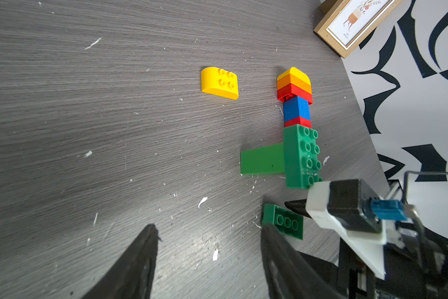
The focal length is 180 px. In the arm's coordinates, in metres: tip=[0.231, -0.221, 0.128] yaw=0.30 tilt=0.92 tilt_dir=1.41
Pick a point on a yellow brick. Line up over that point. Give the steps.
Yellow brick: at (220, 85)
Going straight down, the gripper lands at: (153, 217)
Offset right in the picture ≈ 0.072 m
Offset up in the picture ≈ 0.160 m
Picture right, in the arm's axes = (cos(yaw), sin(yaw)) = (cos(0.30), sin(0.30)) = (0.955, 0.296)
Picture up, in the arm's axes = (-sin(yaw), cos(yaw)) = (-0.296, 0.955)
Move = offset right × picture right + offset up × picture up = 0.072 × (0.955, 0.296) + 0.160 × (-0.296, 0.955) = (0.021, 0.174) m
New position = tip + move = (0.231, -0.221) + (0.021, 0.174) = (0.252, -0.047) m
Length of the move = √(0.021² + 0.174²) = 0.175 m
Already lined up (within 0.02 m)? 0.175 ≥ 0.02, so no
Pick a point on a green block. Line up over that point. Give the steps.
Green block: at (262, 159)
Going straight down, the gripper lands at: (153, 217)
Offset right in the picture ≈ 0.122 m
Offset up in the picture ≈ 0.062 m
Picture right, in the arm's axes = (cos(yaw), sin(yaw)) = (cos(0.30), sin(0.30)) = (0.955, 0.296)
Picture up, in the arm's axes = (-sin(yaw), cos(yaw)) = (-0.296, 0.955)
Move = offset right × picture right + offset up × picture up = 0.122 × (0.955, 0.296) + 0.062 × (-0.296, 0.955) = (0.098, 0.095) m
New position = tip + move = (0.231, -0.221) + (0.098, 0.095) = (0.329, -0.126) m
Length of the move = √(0.098² + 0.095²) = 0.136 m
Already lined up (within 0.02 m)? 0.136 ≥ 0.02, so no
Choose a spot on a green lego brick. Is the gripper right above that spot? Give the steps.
Green lego brick: at (288, 221)
Going straight down, the gripper lands at: (153, 217)
Offset right in the picture ≈ 0.189 m
Offset up in the picture ≈ -0.012 m
Picture right, in the arm's axes = (cos(yaw), sin(yaw)) = (cos(0.30), sin(0.30)) = (0.955, 0.296)
Picture up, in the arm's axes = (-sin(yaw), cos(yaw)) = (-0.296, 0.955)
Move = offset right × picture right + offset up × picture up = 0.189 × (0.955, 0.296) + (-0.012) × (-0.296, 0.955) = (0.184, 0.044) m
New position = tip + move = (0.231, -0.221) + (0.184, 0.044) = (0.415, -0.177) m
Length of the move = √(0.184² + 0.044²) = 0.189 m
Lined up (within 0.02 m)? 0.189 ≥ 0.02, so no
